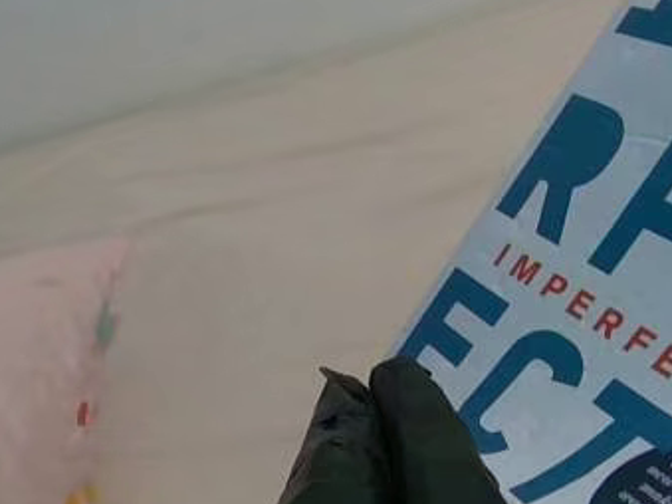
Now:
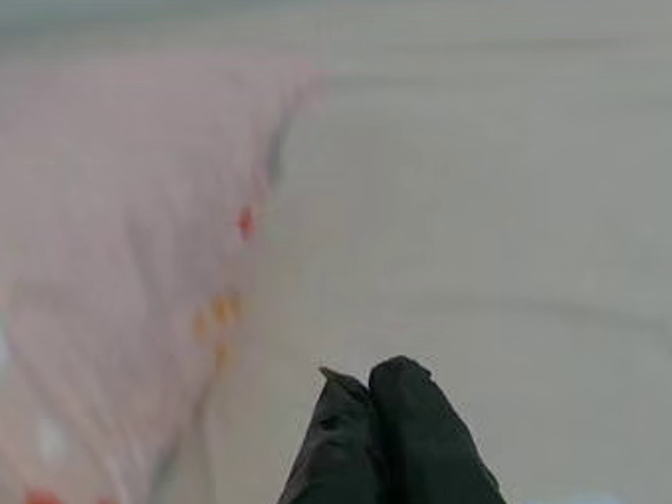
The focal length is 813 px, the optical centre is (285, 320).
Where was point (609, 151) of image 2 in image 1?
[398, 254]
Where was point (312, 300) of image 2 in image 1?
[158, 459]
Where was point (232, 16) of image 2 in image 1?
[51, 153]
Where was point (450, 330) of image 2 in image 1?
[280, 466]
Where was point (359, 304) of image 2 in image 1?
[200, 455]
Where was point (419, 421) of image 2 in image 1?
on the gripper
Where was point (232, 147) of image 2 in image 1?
[58, 348]
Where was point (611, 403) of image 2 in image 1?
out of view
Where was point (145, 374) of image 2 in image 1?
out of view
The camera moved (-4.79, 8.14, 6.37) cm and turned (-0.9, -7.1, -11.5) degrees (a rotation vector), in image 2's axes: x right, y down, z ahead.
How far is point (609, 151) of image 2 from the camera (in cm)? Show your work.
In image 1: (398, 254)
Lens distortion: small
Without the rotation = (398, 254) rotated by (0.9, 7.1, 11.5) degrees = (515, 274)
Parallax in y = 274 - 151 = 123 px
Pixels from centre = 274 - 320 = -46 px
Depth = (focal length * move down - pixels from centre * move ahead) / parallax = (813 * 8.14 - (-46) * 6.37) / 123 = (6617.82 - (-293.02)) / 123 = 6910.84 / 123 = 56.2 cm
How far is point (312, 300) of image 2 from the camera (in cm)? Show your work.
In image 1: (158, 459)
Lens distortion: small
Without the rotation = (158, 459) rotated by (0.9, 7.1, 11.5) degrees = (236, 427)
Parallax in y = 427 - 300 = 127 px
Pixels from centre = 427 - 320 = 107 px
Depth = (focal length * move down - pixels from centre * move ahead) / parallax = (813 * 8.14 - 107 * 6.37) / 127 = (6617.82 - 681.59) / 127 = 5936.23 / 127 = 46.7 cm
